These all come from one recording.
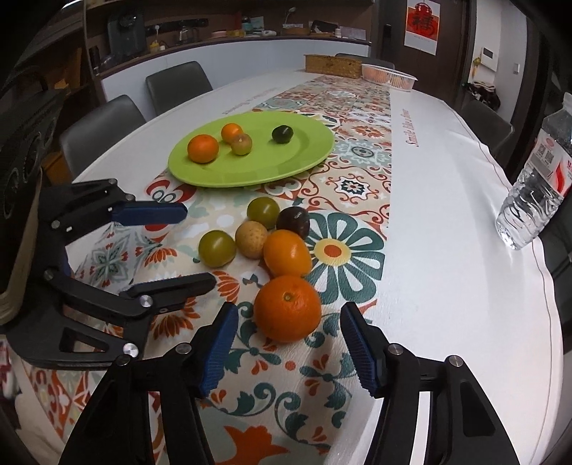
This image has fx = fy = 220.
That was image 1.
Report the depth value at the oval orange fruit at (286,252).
That's 13.9 centimetres.
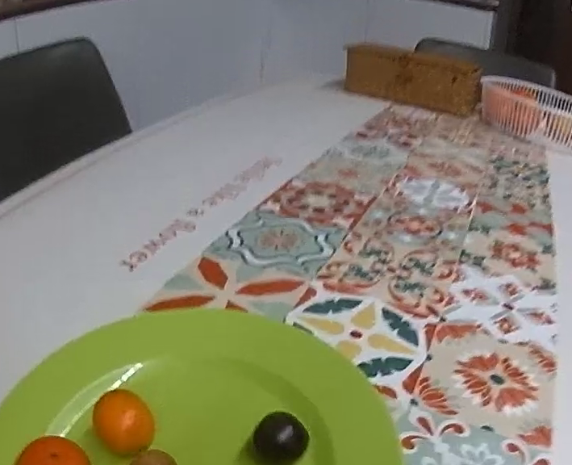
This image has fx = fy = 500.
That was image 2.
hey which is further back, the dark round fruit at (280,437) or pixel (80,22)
Pixel (80,22) is further away.
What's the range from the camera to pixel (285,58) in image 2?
Somewhere near 195.2 centimetres.
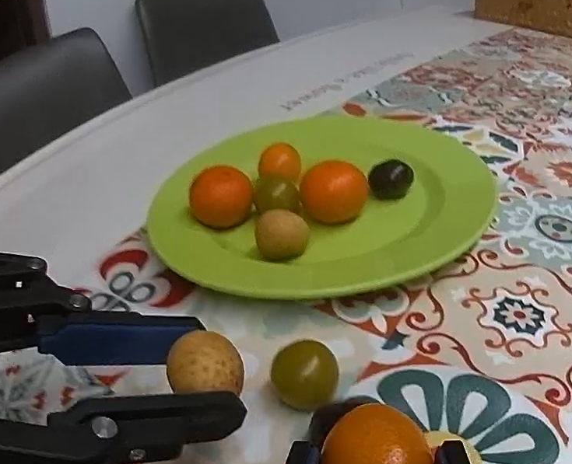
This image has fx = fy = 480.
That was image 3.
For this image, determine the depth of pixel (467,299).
About 22.2 centimetres from the camera.
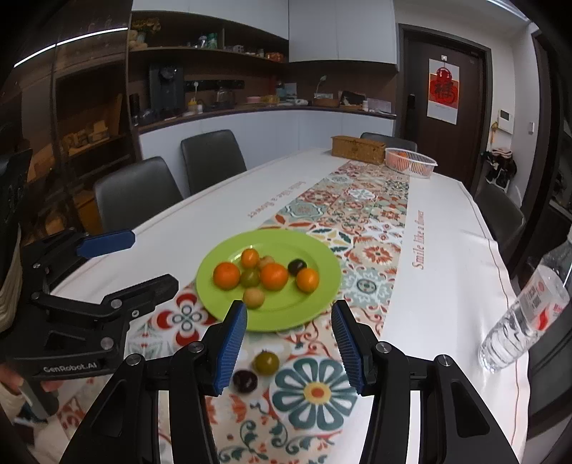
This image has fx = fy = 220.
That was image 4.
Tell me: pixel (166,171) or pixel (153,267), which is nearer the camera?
Pretty sure it's pixel (153,267).
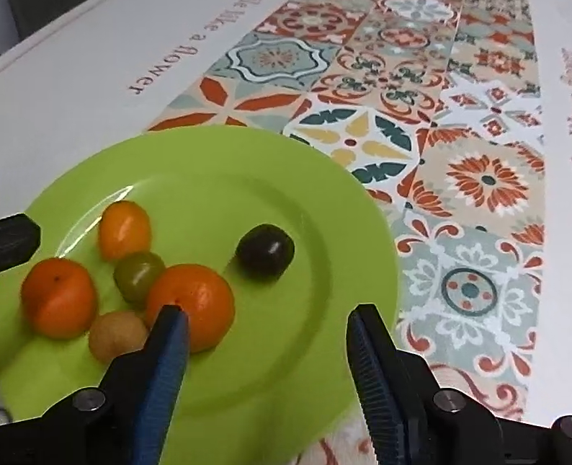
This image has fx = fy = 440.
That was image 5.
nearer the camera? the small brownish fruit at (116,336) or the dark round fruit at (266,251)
Should be the small brownish fruit.
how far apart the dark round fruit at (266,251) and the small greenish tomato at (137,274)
That's roughly 6.2 centimetres.
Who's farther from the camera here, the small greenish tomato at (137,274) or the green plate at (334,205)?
The more distant is the green plate.
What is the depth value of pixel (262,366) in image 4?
Maybe 20.3 centimetres.
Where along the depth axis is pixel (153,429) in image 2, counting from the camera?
That's 22.9 centimetres.
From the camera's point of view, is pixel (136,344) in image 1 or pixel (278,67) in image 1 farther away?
Pixel (278,67) in image 1 is the more distant one.
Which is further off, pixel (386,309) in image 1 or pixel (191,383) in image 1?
Pixel (386,309) in image 1 is deeper.
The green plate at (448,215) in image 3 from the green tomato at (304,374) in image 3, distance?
I get 13.8 centimetres.
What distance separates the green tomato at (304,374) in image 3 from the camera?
Maybe 17.5 centimetres.
